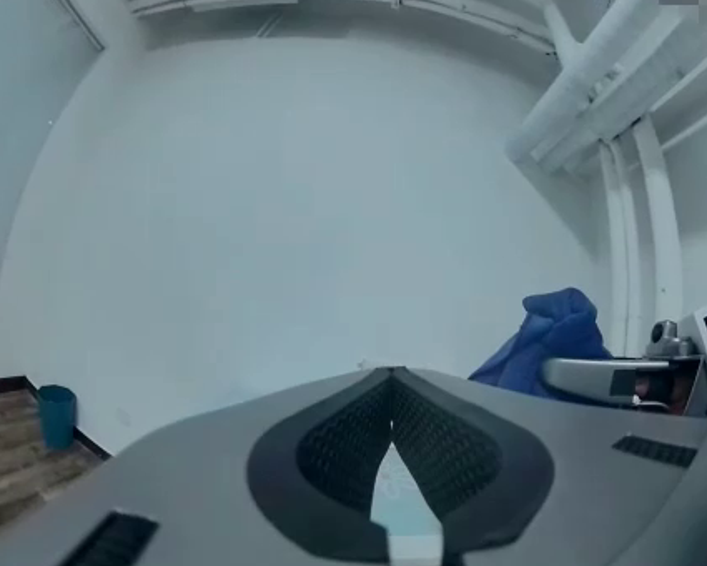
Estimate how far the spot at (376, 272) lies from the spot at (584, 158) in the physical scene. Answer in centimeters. 119.6
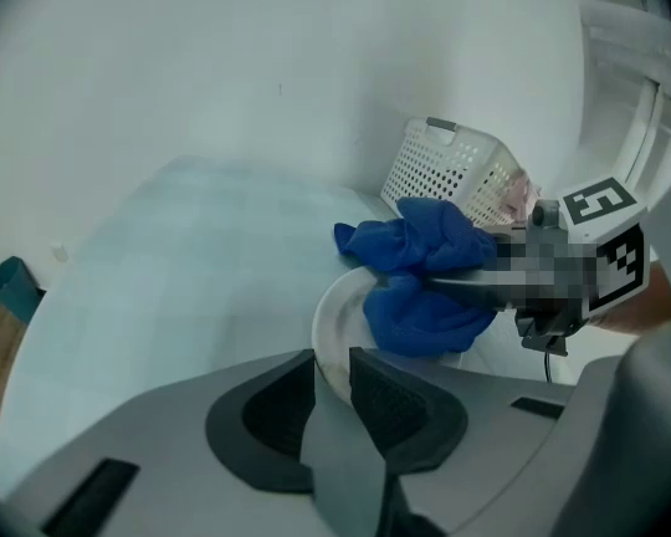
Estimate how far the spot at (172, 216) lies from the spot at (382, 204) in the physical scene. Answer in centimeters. 42.0
